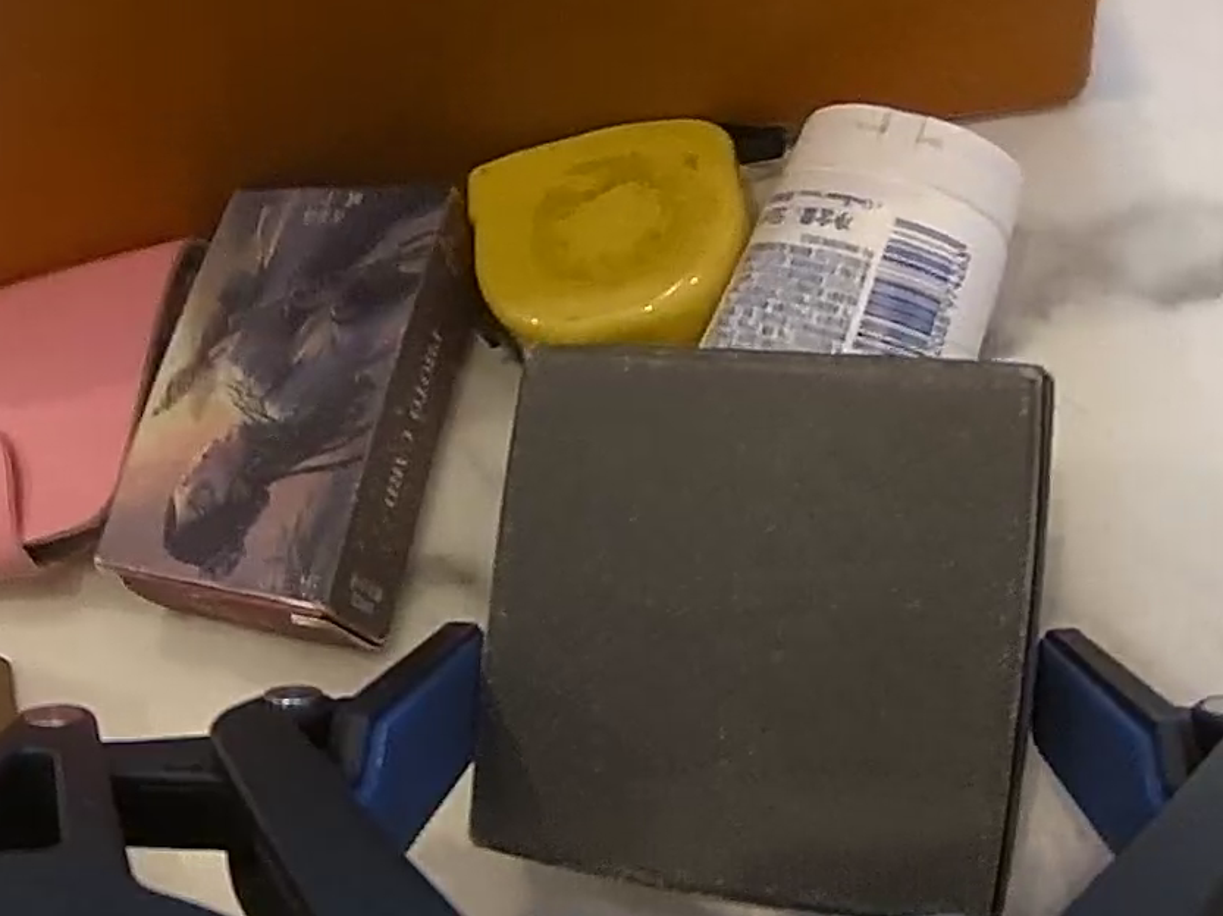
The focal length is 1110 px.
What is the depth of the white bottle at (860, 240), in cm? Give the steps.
Real size: about 4.5 cm
Endpoints: (757, 219), (1006, 270)
Apparent size = sqrt((1006 - 757)^2 + (270 - 219)^2) = 254 px
Depth = focal length * real size / apparent size = 1110 * 4.5 / 254 = 19.7 cm
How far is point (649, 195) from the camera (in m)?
0.202
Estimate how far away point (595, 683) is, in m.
0.118
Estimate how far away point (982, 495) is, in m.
0.114
